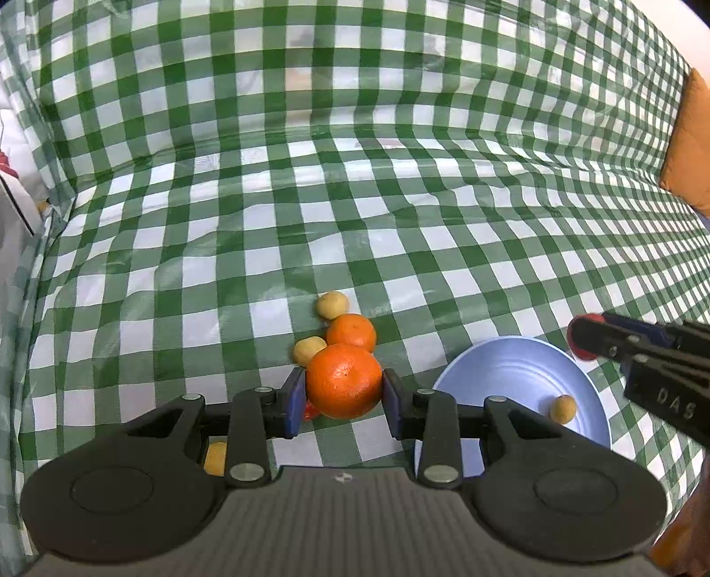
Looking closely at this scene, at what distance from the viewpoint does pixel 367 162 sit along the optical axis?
388 mm

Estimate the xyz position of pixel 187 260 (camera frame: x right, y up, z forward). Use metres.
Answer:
(-0.152, 0.034, 0.290)

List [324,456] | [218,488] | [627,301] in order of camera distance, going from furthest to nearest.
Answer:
[627,301]
[324,456]
[218,488]

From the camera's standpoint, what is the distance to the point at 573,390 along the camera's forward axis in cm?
25.0

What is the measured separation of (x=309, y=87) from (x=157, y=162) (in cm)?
22.1

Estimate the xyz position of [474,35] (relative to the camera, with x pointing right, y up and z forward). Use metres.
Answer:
(0.184, 0.375, 0.337)

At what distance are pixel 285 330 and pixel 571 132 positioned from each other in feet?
2.073

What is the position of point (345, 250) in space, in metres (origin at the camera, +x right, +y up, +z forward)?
(-0.001, 0.044, 0.318)

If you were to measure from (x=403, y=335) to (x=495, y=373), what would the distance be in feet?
0.294

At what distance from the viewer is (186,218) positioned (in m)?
0.321

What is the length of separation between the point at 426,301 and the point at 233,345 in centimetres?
17.5

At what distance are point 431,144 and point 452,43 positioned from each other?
16.2cm

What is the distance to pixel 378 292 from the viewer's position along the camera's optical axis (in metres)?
0.300

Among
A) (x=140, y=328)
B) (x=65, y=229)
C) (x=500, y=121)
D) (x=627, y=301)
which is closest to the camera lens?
(x=140, y=328)

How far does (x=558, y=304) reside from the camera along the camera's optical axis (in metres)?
0.320

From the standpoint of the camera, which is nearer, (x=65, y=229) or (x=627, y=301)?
(x=65, y=229)

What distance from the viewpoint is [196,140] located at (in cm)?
36.3

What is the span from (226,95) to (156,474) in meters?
0.416

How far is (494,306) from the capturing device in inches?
12.02

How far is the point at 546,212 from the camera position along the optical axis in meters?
0.397

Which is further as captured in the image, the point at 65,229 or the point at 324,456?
the point at 65,229

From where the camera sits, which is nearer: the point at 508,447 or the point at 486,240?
the point at 508,447

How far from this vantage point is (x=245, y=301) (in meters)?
0.279
